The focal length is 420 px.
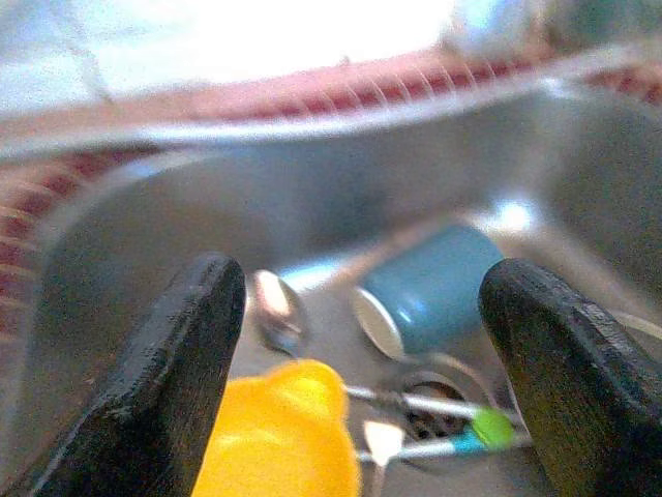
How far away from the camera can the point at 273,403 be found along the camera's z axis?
0.771 feet

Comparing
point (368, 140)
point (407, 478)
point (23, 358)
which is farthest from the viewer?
point (368, 140)

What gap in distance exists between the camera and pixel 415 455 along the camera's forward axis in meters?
0.259

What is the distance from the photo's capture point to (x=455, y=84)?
305 millimetres

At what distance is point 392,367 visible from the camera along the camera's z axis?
0.302 meters

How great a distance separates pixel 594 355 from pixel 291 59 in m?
0.316

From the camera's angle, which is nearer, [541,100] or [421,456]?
[421,456]

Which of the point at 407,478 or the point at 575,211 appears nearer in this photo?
the point at 407,478

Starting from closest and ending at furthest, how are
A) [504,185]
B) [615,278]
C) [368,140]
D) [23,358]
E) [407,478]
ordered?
[23,358]
[407,478]
[368,140]
[615,278]
[504,185]

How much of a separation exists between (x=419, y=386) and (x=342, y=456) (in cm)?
9.7

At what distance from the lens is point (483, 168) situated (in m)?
0.354

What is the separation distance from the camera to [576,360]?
0.219 ft

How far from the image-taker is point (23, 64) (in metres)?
0.262

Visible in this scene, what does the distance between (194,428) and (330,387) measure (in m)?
0.173

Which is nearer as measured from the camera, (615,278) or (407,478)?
(407,478)

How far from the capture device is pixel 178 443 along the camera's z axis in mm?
65

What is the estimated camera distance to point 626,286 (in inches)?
12.74

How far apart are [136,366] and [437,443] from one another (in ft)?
0.805

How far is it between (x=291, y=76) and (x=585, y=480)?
1.000 feet

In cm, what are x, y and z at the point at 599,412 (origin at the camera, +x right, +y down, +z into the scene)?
(3.9, 2.5, 6.2)

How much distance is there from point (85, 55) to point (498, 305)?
0.990 feet

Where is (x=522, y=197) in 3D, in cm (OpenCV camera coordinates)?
(16.7, -4.2, 37.2)

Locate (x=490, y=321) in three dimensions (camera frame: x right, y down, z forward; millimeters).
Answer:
(36, 18, 97)
